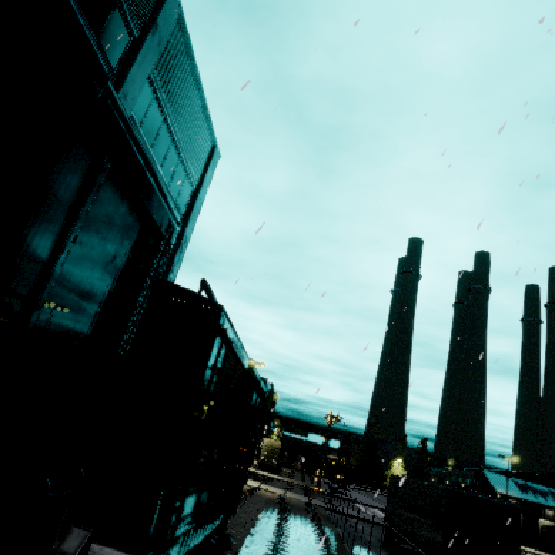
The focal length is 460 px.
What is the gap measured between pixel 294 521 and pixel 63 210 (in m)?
26.0

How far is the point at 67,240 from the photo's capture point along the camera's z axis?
2798mm

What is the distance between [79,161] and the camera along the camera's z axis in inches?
110

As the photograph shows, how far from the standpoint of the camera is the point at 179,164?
1779cm

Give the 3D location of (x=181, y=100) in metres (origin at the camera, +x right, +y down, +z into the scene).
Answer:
(-3.52, -6.56, 16.33)

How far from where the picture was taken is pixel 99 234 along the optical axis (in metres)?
3.23

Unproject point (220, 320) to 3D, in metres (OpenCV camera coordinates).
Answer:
(-0.90, 0.64, 7.22)

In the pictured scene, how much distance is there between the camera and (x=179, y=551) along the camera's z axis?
9113 mm

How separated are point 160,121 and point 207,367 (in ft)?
36.2

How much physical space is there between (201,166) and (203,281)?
13770 millimetres

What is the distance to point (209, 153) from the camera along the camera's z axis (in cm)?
2055

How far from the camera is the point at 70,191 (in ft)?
9.14

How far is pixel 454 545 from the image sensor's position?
17481mm

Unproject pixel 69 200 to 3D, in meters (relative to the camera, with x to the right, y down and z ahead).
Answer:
(-1.29, -0.49, 2.79)

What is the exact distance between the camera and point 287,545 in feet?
59.3

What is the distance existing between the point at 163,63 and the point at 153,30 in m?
1.52
